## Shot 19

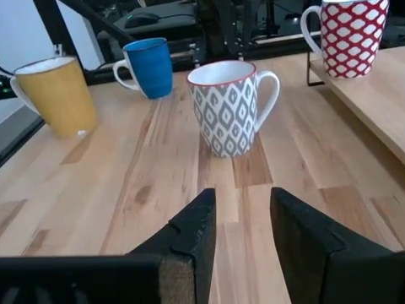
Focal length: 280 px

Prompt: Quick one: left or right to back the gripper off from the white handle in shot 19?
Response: Left

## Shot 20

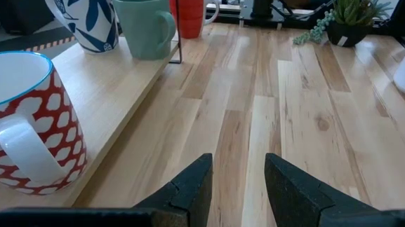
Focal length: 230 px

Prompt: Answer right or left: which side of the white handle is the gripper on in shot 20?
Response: Right

